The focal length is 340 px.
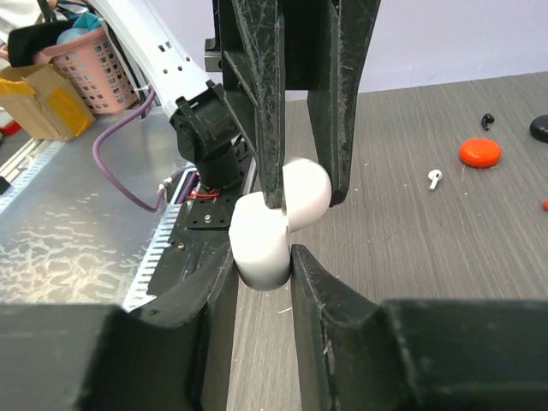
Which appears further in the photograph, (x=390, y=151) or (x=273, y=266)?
(x=390, y=151)

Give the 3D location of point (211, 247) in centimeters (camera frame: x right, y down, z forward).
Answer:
(-7.5, 5.0, 44.2)

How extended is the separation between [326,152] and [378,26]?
0.585 meters

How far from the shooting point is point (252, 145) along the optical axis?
0.498ft

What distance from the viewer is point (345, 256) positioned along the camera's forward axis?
1.289 ft

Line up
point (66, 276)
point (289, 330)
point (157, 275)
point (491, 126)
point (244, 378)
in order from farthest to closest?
1. point (491, 126)
2. point (66, 276)
3. point (157, 275)
4. point (289, 330)
5. point (244, 378)

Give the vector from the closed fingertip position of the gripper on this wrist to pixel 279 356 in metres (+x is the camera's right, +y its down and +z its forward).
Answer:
(0.012, 0.126, 0.177)

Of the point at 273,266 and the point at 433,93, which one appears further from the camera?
the point at 433,93

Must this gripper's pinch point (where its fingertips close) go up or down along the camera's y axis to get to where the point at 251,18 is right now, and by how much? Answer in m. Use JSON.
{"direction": "up", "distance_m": 0.084}

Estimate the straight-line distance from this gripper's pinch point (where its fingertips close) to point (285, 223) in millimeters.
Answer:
31

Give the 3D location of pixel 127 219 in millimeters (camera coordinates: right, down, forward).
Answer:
(-218, 16, 514)

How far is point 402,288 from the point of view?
35.1cm

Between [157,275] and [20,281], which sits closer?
[157,275]

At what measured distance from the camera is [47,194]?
1.997 feet

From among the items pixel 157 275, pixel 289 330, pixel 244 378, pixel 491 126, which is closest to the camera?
pixel 244 378

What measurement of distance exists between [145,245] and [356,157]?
1.100ft

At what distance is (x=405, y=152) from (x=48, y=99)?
69.4 cm

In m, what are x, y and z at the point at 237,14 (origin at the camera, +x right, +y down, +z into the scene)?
(-0.011, -0.068, 0.117)

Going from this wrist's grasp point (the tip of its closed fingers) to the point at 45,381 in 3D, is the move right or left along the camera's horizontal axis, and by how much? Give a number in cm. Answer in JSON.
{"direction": "left", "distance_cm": 1.7}

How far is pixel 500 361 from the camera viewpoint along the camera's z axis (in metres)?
0.030

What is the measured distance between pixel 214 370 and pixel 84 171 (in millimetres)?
665

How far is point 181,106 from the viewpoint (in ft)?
1.308

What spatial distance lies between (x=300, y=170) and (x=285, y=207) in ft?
0.047

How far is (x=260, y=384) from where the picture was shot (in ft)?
1.026

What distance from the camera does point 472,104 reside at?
548 millimetres

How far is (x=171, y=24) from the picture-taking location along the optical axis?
661 mm

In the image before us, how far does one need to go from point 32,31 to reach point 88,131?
0.700 ft
